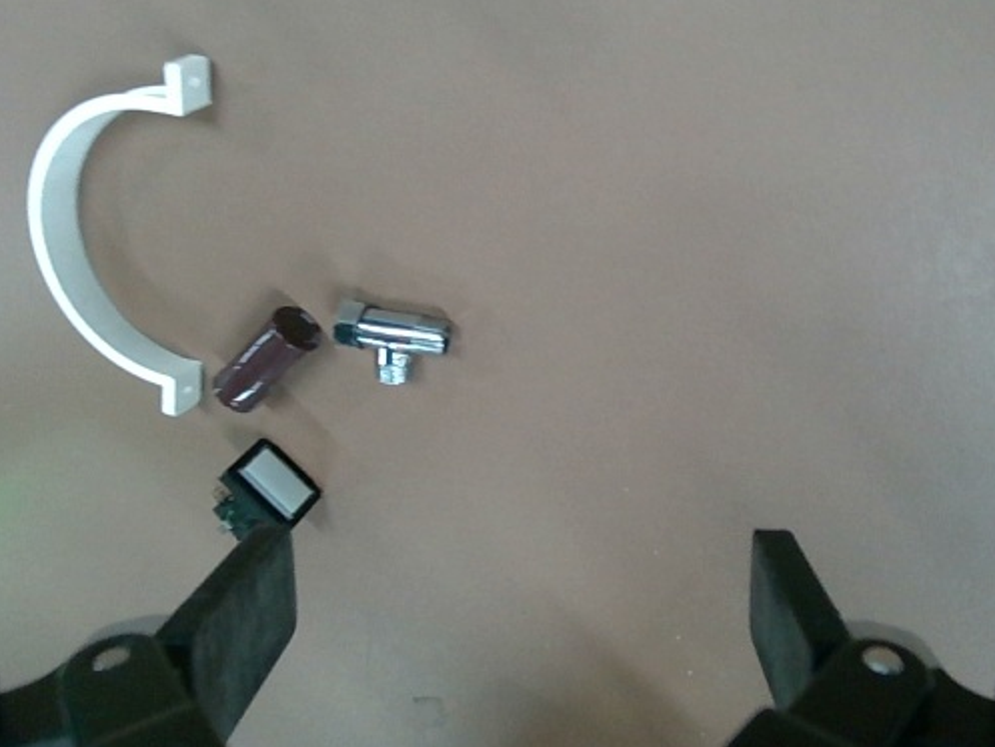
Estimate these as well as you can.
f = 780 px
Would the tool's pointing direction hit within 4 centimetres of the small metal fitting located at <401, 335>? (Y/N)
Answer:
N
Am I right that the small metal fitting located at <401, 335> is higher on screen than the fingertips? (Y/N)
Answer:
Y
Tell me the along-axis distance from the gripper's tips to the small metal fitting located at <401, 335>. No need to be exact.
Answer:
9 inches
